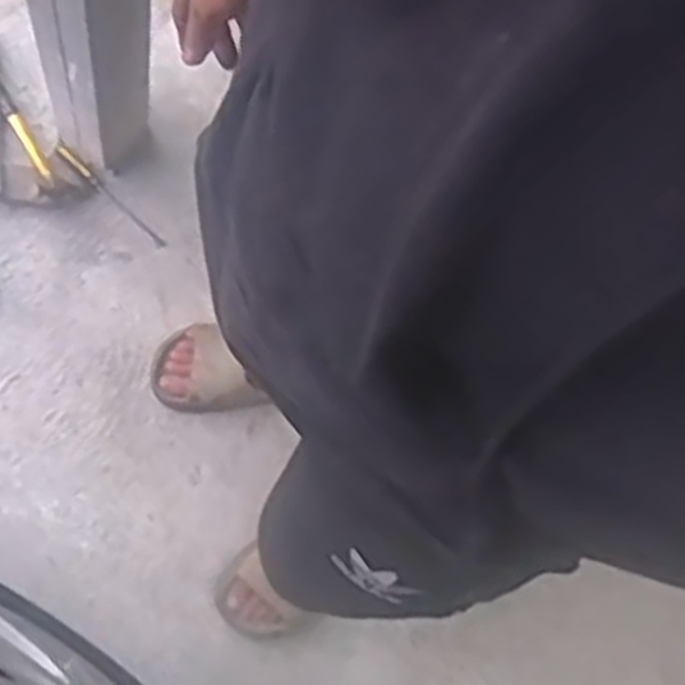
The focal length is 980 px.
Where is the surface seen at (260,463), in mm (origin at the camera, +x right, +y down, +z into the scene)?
(-124, 172, 1470)

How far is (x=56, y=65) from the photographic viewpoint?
3.828 ft

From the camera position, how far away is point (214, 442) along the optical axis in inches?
57.12

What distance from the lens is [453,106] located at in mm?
335

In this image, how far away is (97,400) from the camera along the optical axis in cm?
141.2

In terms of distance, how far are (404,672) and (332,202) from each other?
47.83 inches

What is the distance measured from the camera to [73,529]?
1.39 metres

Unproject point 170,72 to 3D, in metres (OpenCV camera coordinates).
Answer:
(-0.273, -0.432, 1.512)

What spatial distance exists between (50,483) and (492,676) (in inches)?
26.73

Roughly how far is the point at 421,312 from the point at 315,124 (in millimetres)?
102

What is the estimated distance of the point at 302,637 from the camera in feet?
4.82

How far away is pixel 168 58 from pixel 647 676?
1159mm

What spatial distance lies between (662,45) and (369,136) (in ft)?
0.52

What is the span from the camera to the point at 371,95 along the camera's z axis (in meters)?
0.38

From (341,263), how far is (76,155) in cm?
115.8

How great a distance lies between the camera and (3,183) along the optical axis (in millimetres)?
1396

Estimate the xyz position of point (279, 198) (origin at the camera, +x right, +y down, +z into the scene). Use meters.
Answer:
(-0.028, -0.064, 0.432)

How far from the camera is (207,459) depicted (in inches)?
57.34
